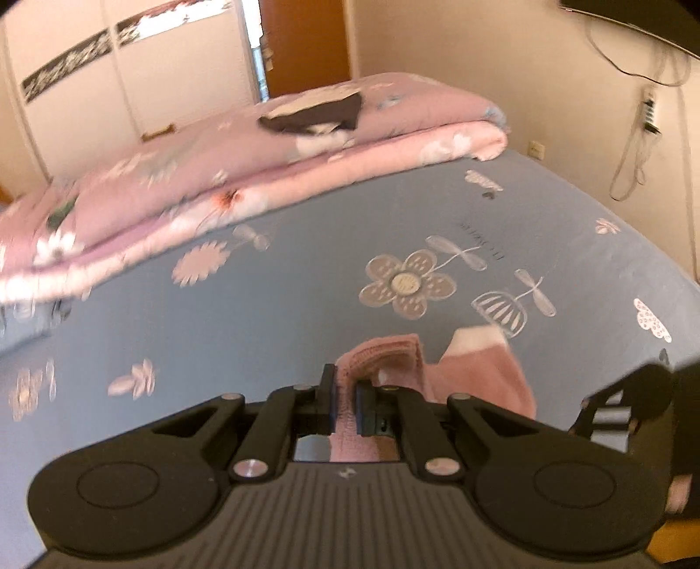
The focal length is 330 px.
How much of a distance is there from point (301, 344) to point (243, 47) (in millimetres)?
2189

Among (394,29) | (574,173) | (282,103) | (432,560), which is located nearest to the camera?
(432,560)

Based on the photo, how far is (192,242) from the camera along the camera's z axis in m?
0.787

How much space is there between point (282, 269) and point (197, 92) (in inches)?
73.83

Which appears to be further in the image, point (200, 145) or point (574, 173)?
point (574, 173)

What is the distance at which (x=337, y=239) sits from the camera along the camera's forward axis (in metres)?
0.735

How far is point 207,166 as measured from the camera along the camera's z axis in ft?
2.307

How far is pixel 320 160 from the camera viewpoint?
2.675ft

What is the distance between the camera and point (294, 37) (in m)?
2.073

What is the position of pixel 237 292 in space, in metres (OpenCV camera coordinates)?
(-0.224, -0.005, 0.649)

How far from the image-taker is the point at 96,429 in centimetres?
44.3

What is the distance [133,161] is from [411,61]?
2125 millimetres

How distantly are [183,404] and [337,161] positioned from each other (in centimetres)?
69.3

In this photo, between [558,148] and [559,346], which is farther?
[558,148]

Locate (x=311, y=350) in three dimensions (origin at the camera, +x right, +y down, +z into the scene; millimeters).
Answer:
(-58, 93, 543)

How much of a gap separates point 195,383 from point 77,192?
80.6cm

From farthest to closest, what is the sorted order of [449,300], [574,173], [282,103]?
[574,173] > [282,103] > [449,300]

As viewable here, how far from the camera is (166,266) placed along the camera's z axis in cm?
73.6

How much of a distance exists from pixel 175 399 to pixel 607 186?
5.959 feet

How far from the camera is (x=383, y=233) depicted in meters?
0.733

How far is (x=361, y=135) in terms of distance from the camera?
2.650ft

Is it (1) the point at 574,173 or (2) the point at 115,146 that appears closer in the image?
(1) the point at 574,173

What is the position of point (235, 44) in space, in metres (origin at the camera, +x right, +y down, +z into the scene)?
(-0.747, -1.689, 1.631)
